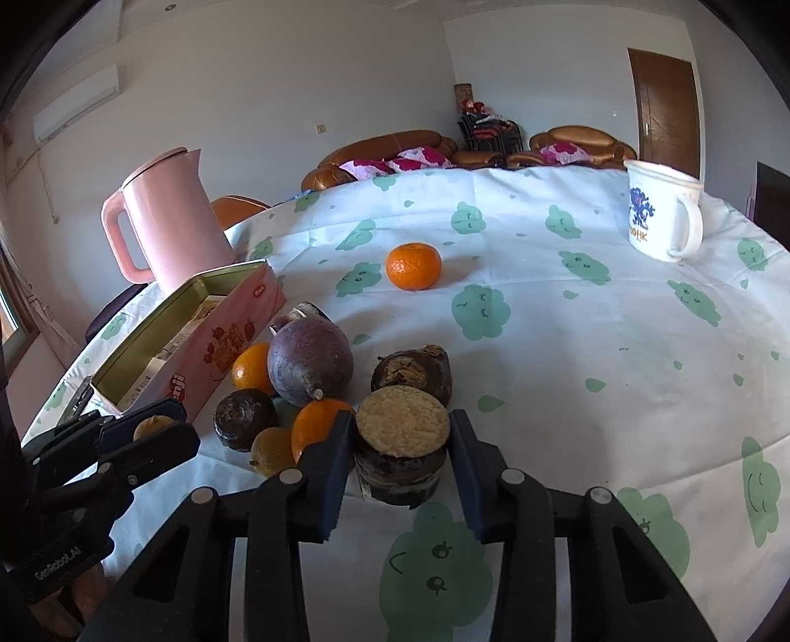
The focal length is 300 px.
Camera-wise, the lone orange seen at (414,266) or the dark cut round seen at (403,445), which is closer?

dark cut round

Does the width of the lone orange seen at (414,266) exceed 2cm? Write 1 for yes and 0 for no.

1

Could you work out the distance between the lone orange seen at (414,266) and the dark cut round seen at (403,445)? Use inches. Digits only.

6.6

